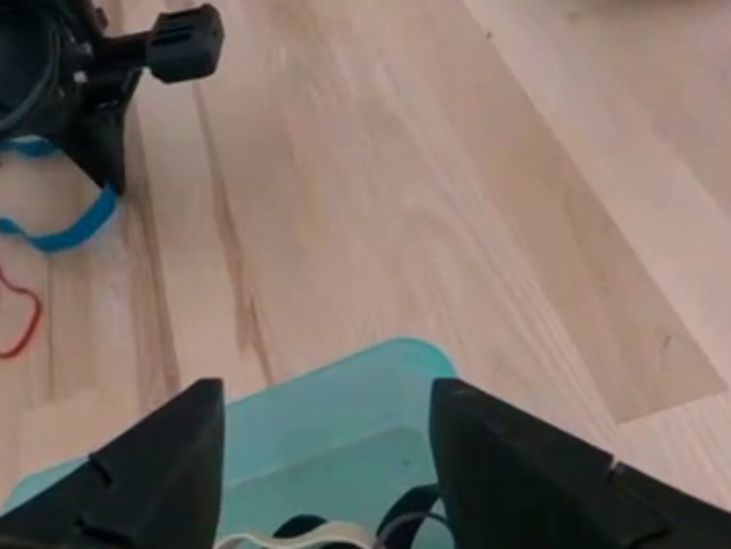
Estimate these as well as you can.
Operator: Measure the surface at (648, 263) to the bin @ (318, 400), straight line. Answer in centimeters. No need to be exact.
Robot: 17cm
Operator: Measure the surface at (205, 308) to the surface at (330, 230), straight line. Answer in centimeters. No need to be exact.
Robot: 8cm
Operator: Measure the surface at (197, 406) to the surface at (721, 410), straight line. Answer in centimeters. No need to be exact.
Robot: 27cm
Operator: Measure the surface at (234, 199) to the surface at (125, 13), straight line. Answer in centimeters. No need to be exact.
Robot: 24cm
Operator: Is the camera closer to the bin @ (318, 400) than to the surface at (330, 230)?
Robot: Yes
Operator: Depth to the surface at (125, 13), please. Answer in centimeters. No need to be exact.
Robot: 52cm
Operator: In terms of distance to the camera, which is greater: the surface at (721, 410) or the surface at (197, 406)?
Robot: The surface at (721, 410)
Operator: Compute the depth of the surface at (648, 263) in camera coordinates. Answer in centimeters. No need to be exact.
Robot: 34cm
